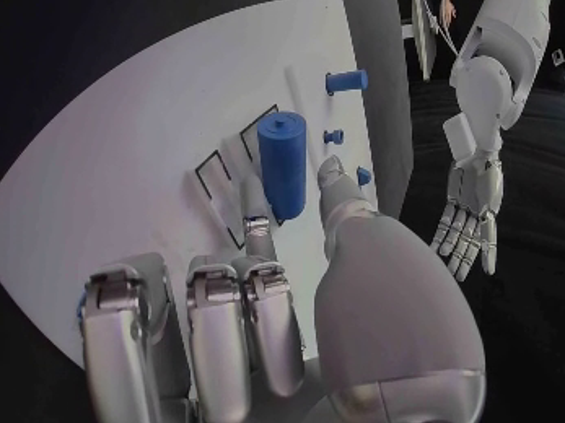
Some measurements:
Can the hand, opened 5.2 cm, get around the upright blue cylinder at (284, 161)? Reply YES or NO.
YES
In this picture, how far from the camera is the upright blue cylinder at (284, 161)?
Roughly 13.8 cm
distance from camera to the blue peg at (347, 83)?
Roughly 20.7 cm
